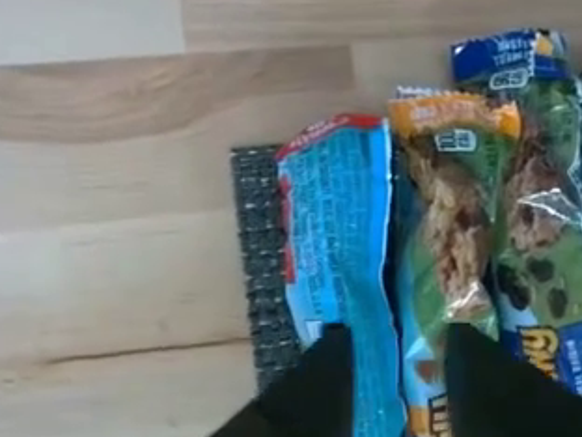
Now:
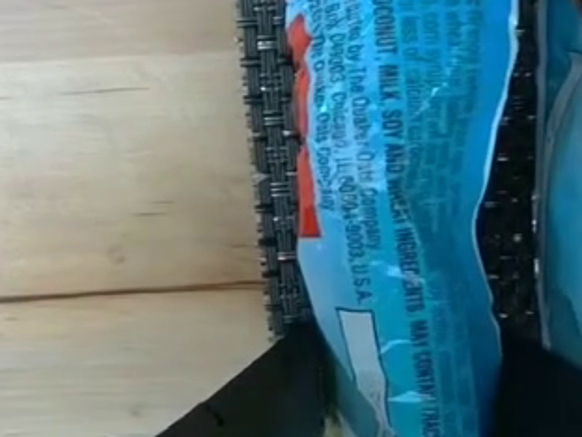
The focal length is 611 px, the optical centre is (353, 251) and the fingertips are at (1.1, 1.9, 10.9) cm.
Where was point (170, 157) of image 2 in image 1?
[195, 270]
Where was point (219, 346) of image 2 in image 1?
[223, 378]
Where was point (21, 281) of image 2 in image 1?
[108, 343]
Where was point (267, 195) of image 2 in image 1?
[252, 287]
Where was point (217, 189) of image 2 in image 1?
[222, 286]
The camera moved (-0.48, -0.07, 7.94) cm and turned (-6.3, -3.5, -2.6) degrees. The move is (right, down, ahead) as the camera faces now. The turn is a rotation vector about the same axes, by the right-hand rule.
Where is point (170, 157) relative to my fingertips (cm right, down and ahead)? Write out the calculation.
In image 1: (195, 270)
Lens distortion: small
Corrected for the turn = (195, 270) rotated by (6.3, 3.5, 2.6) degrees = (235, 197)
Parallax in x = 235 - 170 = 65 px
Pixels from centre = 235 - 353 = -118 px
Depth = (focal length * move right - pixels from centre * move ahead) / parallax = (611 * (-0.48) - (-118) * 7.94) / 65 = (-293.28 - (-936.92)) / 65 = 643.64 / 65 = 9.9 cm
Right of the camera = (x - centre x) * depth / focal length = (170 - 353) * 9.9 / 611 = -3.0 cm
Down from the camera = (y - centre y) * depth / focal length = (157 - 251) * 9.9 / 611 = -1.5 cm
From the fingertips = (right, down, depth) - fingertips = (-3.0, -1.5, 9.9) - (1.1, 1.9, 10.9) = (-4.1, -3.4, -1.0) cm
Between the fingers? no
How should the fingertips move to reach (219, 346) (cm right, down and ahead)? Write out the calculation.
In image 1: (223, 378)
Lens distortion: small
Corrected for the turn = (223, 378) rotated by (6.3, 3.5, 2.6) degrees = (259, 303)
Parallax in y = 303 - 346 = -43 px
Pixels from centre = 303 - 251 = 52 px
Depth = (focal length * move down - pixels from centre * move ahead) / parallax = (611 * (-0.07) - 52 * 7.94) / (-43) = (-42.77 - 412.88) / (-43) = -455.65 / (-43) = 10.6 cm
Right of the camera = (x - centre x) * depth / focal length = (219 - 353) * 10.6 / 611 = -2.3 cm
Down from the camera = (y - centre y) * depth / focal length = (346 - 251) * 10.6 / 611 = 1.6 cm
From the fingertips = (right, down, depth) - fingertips = (-2.3, 1.6, 10.6) - (1.1, 1.9, 10.9) = (-3.4, -0.3, -0.3) cm
Between the fingers? maybe
